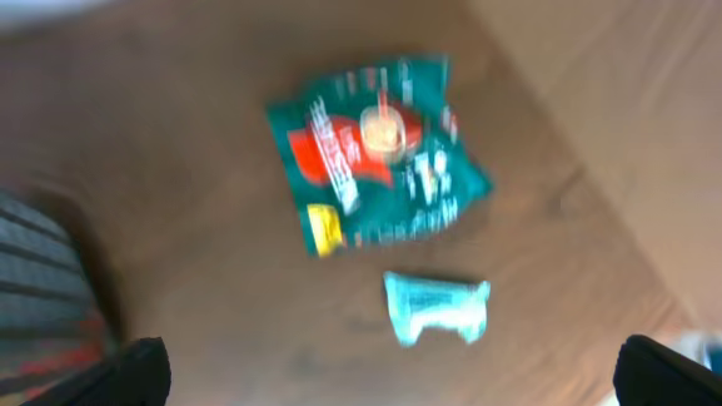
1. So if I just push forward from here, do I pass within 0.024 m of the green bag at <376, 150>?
Nope.
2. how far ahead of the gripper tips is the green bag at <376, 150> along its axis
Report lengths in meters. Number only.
0.368
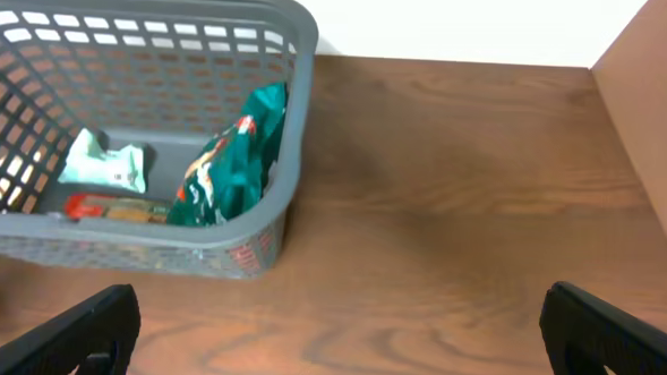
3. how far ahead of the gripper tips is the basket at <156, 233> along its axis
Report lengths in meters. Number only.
0.171
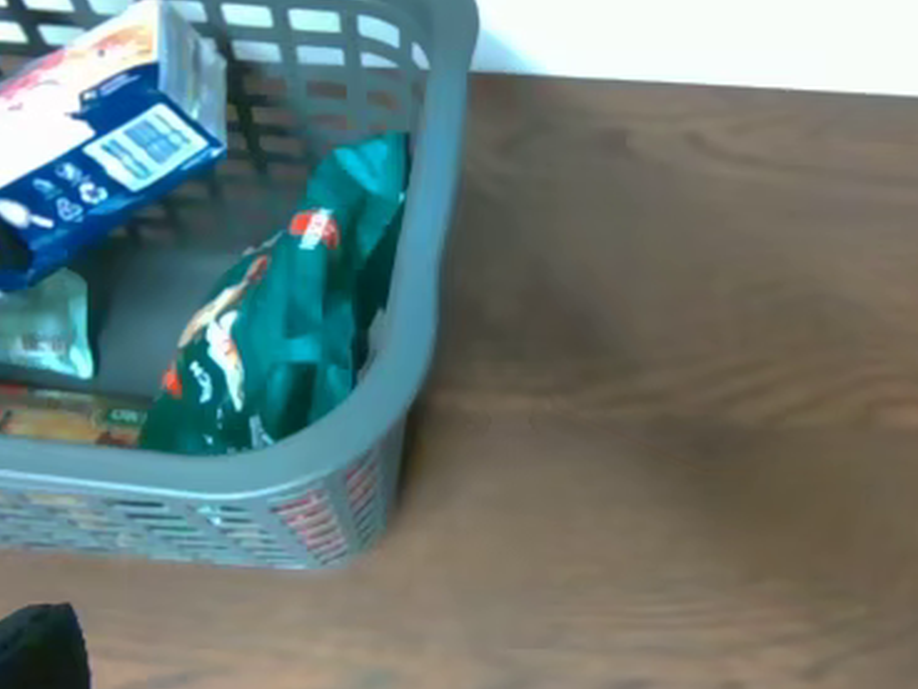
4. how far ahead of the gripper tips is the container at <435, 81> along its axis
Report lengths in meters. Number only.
0.303
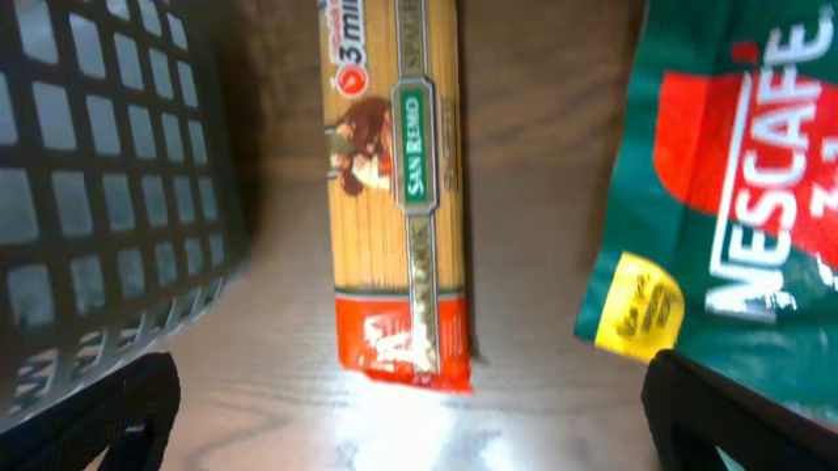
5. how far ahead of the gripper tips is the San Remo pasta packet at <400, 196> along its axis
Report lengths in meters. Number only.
0.172
